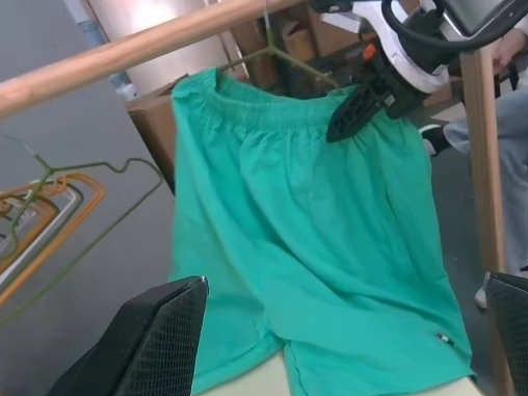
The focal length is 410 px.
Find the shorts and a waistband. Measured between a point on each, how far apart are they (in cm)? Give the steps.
Shorts: at (312, 238), depth ~ 43.2 cm
Waistband: at (240, 104), depth ~ 39.9 cm
Offset in the image plane ~ 14.7 cm
Depth offset = 43.2 - 39.9 = 3.3 cm
Total distance = sqrt(offset in the image plane**2 + depth offset**2) = sqrt(14.7**2 + 3.3**2) = 15.1 cm
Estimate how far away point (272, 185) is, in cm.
41.9
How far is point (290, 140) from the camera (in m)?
0.414
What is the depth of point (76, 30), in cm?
82.3
